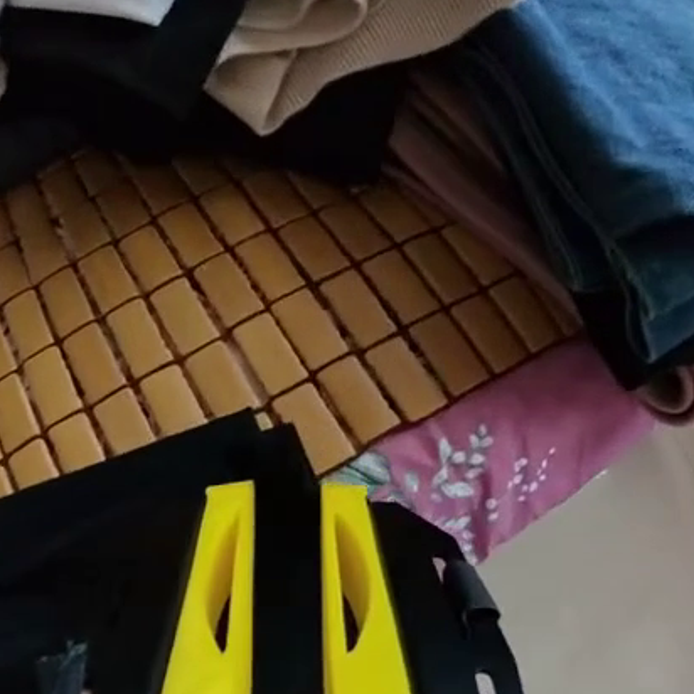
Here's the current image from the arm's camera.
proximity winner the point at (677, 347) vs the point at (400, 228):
point at (677, 347)
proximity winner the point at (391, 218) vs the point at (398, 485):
point at (398, 485)
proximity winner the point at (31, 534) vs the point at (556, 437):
point at (31, 534)
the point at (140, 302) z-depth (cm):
25.4
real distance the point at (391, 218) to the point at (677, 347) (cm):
17.5
